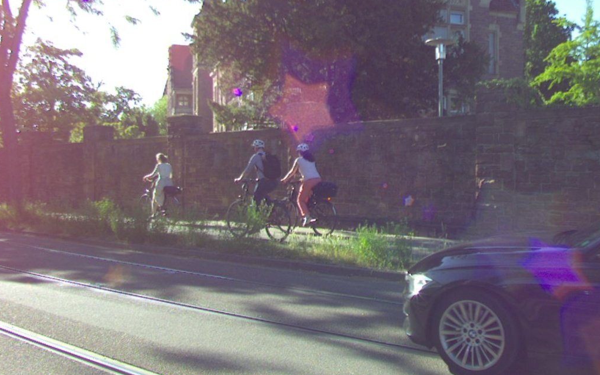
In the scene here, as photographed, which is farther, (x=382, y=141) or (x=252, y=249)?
(x=382, y=141)

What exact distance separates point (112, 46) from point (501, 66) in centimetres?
2508

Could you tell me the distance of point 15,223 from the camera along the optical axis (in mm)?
15849

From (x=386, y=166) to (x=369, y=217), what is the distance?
111 centimetres

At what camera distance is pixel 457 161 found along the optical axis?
10.8 m

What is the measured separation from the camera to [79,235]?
43.7ft

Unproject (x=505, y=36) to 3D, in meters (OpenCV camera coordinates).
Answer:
(13.16, -9.42, 36.23)

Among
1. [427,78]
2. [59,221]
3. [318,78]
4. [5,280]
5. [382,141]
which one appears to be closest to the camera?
[5,280]

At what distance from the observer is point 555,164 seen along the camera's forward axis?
950cm

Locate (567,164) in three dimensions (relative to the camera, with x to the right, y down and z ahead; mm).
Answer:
(4430, -374, 9359)

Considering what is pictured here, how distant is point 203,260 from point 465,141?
16.8 feet

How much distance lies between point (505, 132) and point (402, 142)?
223 cm

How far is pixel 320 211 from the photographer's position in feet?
37.7

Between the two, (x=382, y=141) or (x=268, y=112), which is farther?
(x=268, y=112)

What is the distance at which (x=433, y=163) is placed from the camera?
1115cm

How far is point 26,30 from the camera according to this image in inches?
627

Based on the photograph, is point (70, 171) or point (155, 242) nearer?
point (155, 242)

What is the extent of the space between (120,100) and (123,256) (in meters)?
74.7

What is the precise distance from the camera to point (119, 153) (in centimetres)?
1883

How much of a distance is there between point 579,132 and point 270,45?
43.7ft

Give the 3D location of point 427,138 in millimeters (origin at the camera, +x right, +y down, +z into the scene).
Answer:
(2475, -929, 11159)

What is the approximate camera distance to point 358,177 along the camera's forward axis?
1238 centimetres

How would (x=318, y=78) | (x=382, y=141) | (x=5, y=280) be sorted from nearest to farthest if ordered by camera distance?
1. (x=5, y=280)
2. (x=382, y=141)
3. (x=318, y=78)
